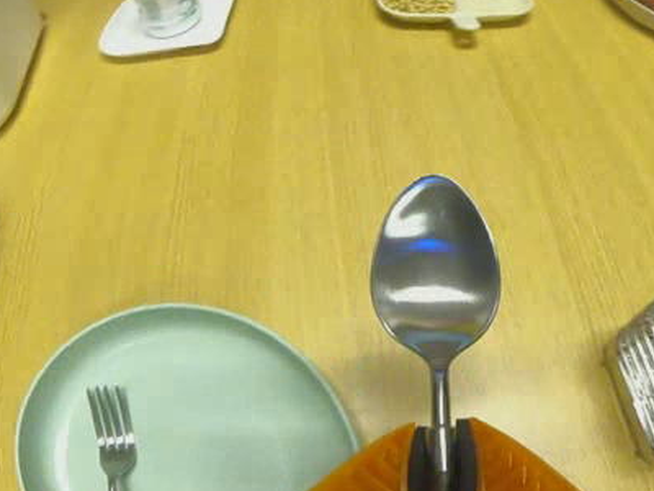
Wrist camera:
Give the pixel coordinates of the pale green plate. (237, 396)
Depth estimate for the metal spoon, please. 15 cm
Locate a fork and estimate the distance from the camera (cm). (113, 463), 26 cm
